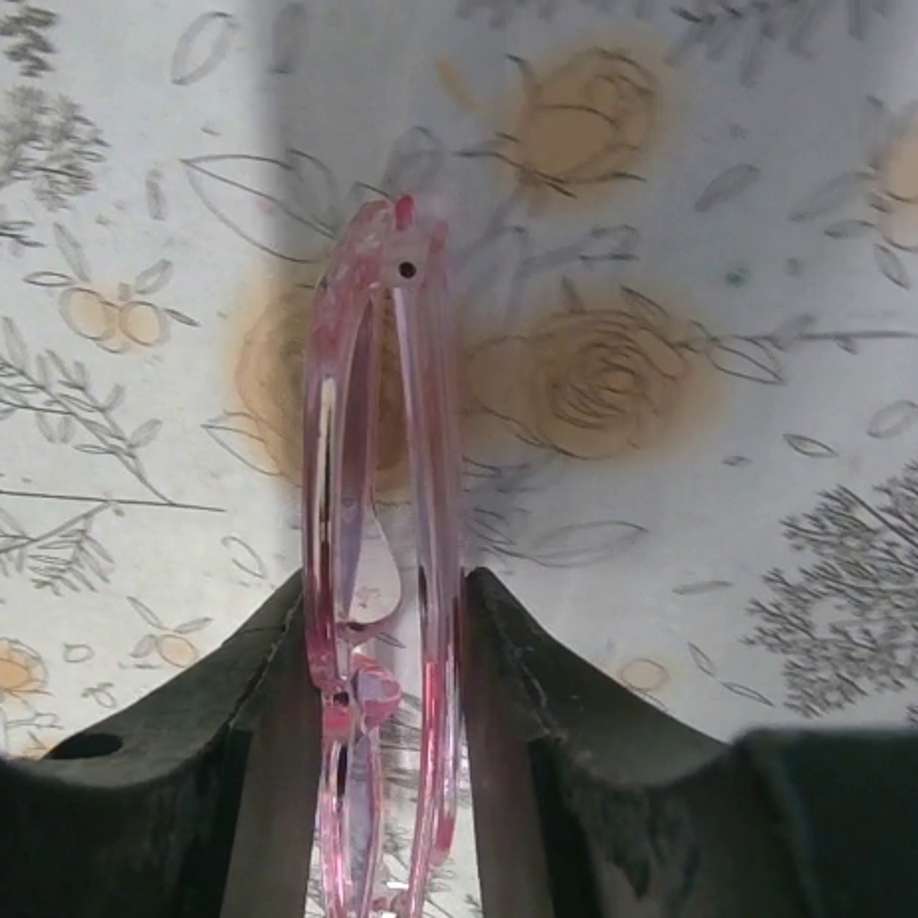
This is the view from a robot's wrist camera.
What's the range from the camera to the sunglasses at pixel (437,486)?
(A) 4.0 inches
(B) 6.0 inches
(B)
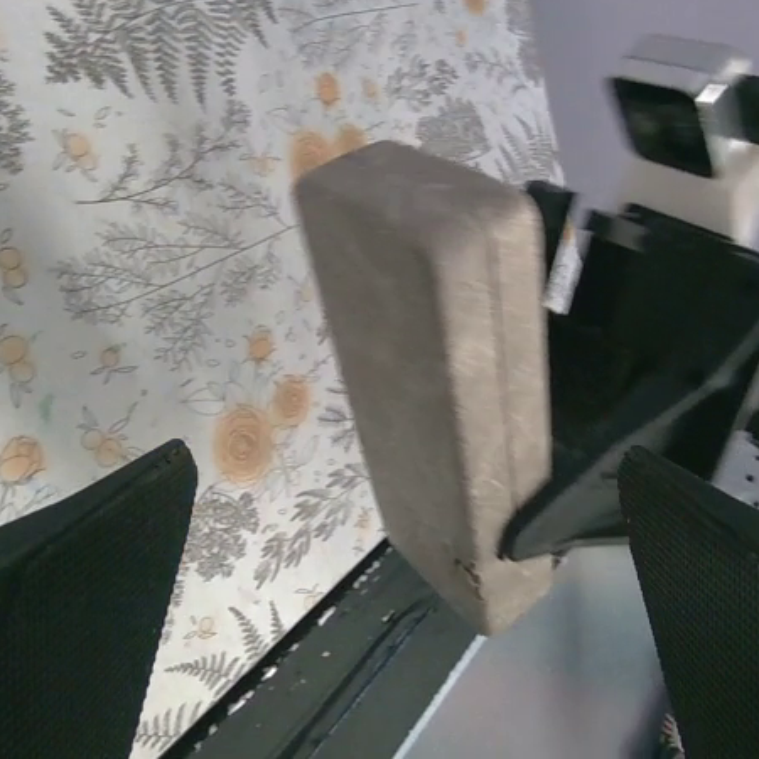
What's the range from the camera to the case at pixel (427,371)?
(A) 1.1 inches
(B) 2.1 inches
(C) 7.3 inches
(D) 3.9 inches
(C)
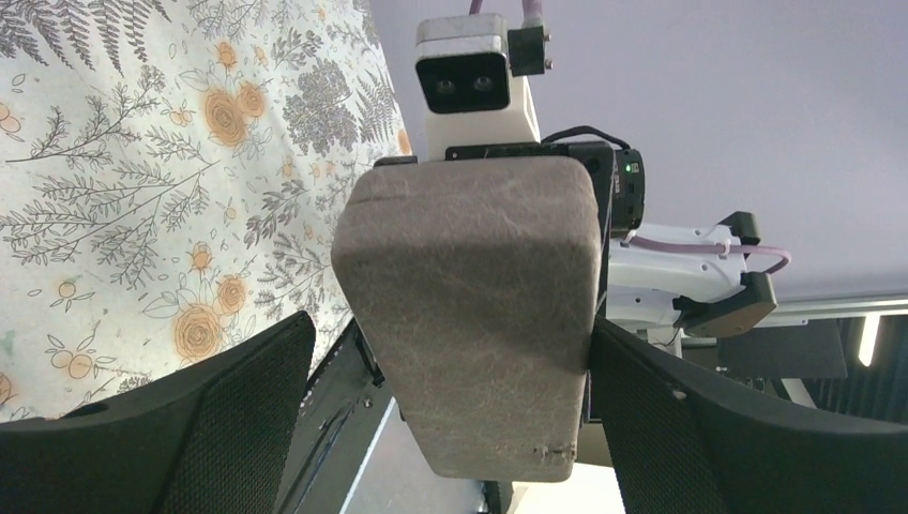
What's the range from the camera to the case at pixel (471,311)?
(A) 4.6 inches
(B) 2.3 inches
(A)
